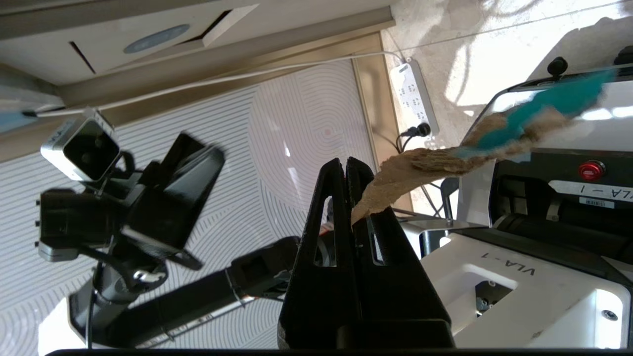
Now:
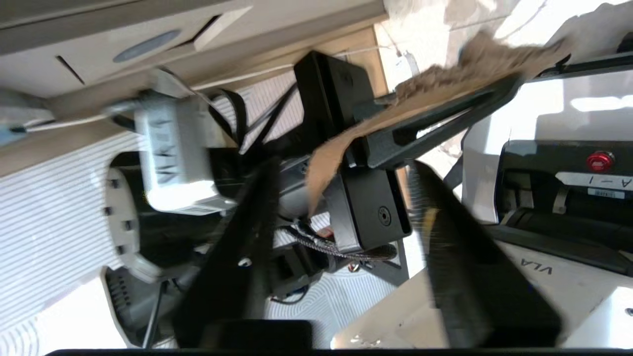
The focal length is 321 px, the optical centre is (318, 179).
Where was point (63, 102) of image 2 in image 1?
[73, 90]
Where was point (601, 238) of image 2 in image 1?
[587, 245]
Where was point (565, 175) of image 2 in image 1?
[558, 183]
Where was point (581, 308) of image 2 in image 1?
[558, 308]
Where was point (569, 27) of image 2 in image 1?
[569, 40]
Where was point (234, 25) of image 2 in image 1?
[240, 23]
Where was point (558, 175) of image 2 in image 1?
[551, 183]
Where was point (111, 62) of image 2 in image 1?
[121, 52]
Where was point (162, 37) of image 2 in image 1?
[172, 31]
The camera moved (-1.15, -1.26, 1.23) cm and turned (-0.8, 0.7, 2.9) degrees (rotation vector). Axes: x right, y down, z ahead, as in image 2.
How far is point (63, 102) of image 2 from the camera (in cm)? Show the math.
Match in image 1: (73, 90)
Lens distortion: small
Corrected for the turn = (73, 90) rotated by (0.8, -0.7, -2.9) degrees = (61, 97)
Parallax in y = 97 - 102 = -5 px, too small to triangulate
Depth ~ 56.2 cm
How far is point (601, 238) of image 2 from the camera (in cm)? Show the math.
Match in image 1: (587, 245)
Lens distortion: small
Corrected for the turn = (587, 245) rotated by (0.8, -0.7, -2.9) degrees = (583, 226)
Parallax in x = 583 - 601 = -18 px
Pixels from centre = 583 - 318 = 265 px
Depth = (focal length * move right - pixels from centre * move ahead) / parallax = (321 * (-1.15) - 265 * 1.23) / (-18) = (-369.15 - 325.95) / (-18) = -695.1 / (-18) = 38.6 cm
